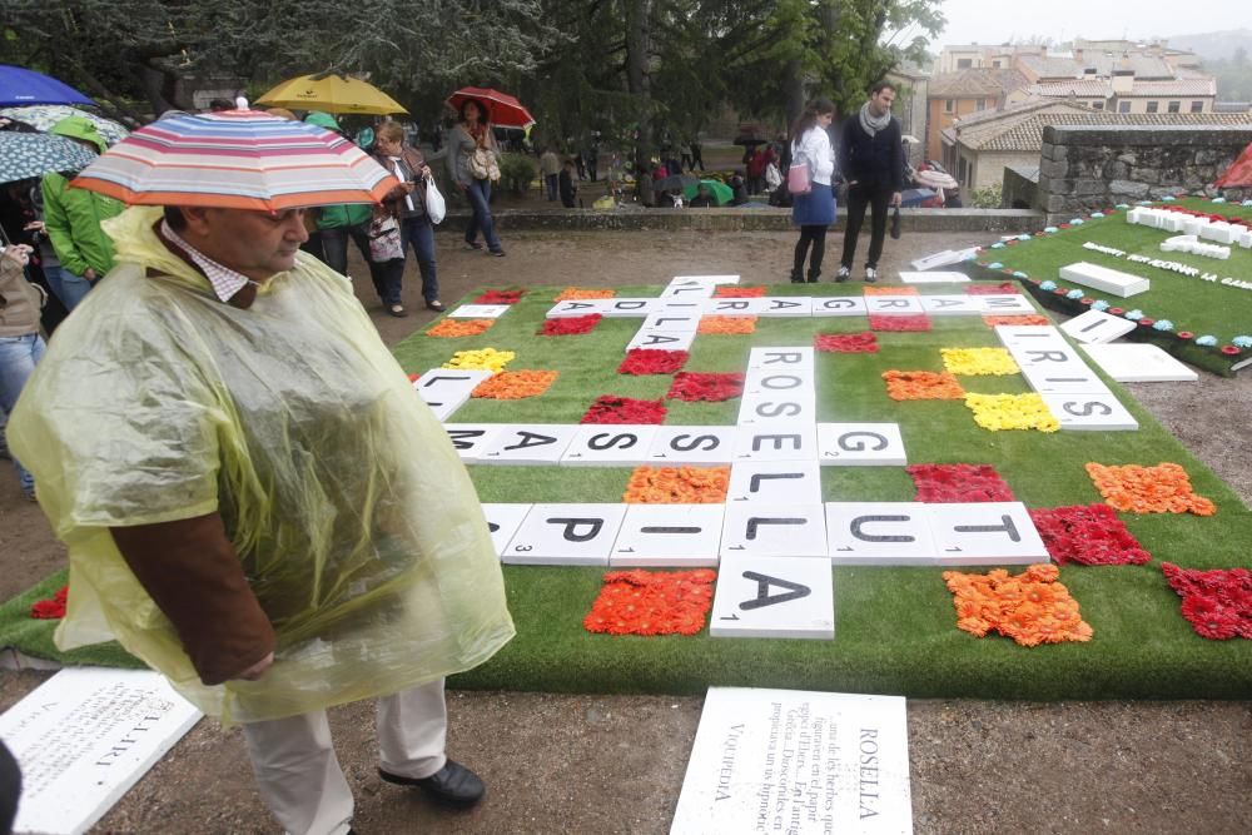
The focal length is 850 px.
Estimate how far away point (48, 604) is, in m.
3.510
